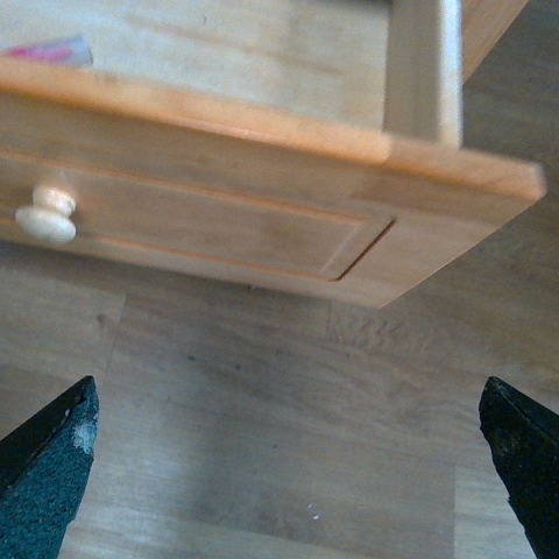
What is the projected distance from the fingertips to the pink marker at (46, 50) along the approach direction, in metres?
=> 0.226 m
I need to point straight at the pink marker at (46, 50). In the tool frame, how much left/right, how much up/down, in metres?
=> left by 0.124 m / up by 0.054 m
